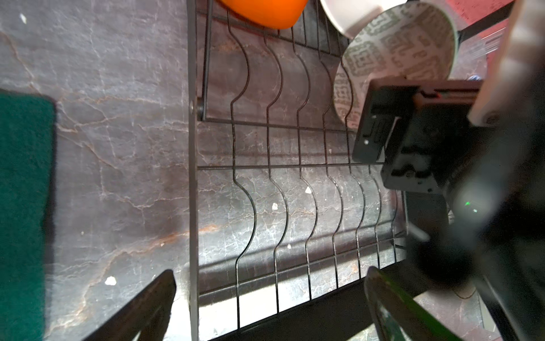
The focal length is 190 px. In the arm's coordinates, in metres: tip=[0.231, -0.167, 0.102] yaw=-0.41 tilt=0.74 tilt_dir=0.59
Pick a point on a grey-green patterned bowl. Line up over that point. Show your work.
Grey-green patterned bowl: pixel (406, 44)
Spot straight below the gripper: (222, 241)
Error right in the picture ≈ 0.167 m
Error up in the picture ≈ 0.187 m
Picture right, in the arm's axes = (cos(yaw), sin(yaw)) = (cos(-0.41), sin(-0.41)) = (0.917, -0.399)
Picture up, in the arm's axes = (-sin(yaw), cos(yaw)) = (0.399, 0.917)
Move = error right × picture right + error up × picture up = 0.167 × (0.917, -0.399) + 0.187 × (0.399, 0.917) = (0.228, 0.105) m
Goal = tip + move = (0.231, -0.167) + (0.228, 0.105) = (0.459, -0.062) m
Length of the move = √(0.228² + 0.105²) = 0.251 m
Lined up to begin with (within 0.02 m)? 0.251 ≥ 0.02, so no
